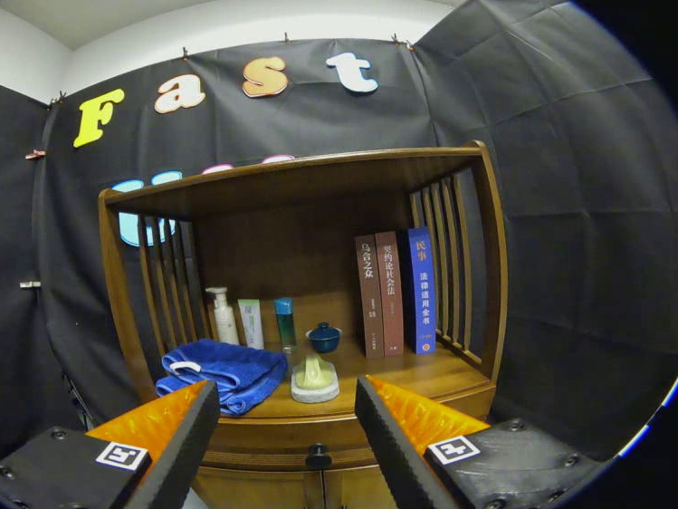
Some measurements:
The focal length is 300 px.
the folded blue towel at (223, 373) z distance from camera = 389 mm
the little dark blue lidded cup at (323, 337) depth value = 582 mm
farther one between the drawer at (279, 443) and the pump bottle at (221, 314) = The pump bottle
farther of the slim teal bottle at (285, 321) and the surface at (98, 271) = The surface at (98, 271)
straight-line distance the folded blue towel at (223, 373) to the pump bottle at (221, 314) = 233 mm
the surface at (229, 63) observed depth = 1150 mm
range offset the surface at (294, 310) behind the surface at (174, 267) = 171 mm
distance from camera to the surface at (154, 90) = 1044 mm
